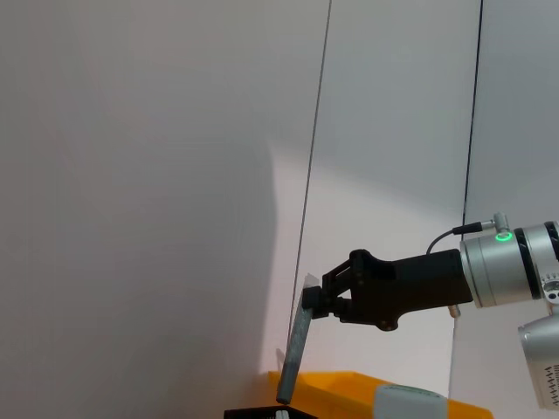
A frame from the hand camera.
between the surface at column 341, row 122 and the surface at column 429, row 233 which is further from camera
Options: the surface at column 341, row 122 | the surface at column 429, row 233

the surface at column 429, row 233

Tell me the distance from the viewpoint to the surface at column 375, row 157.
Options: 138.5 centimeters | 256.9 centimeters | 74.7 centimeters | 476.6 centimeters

74.7 centimeters

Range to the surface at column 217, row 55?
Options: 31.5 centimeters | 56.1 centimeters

56.1 centimeters

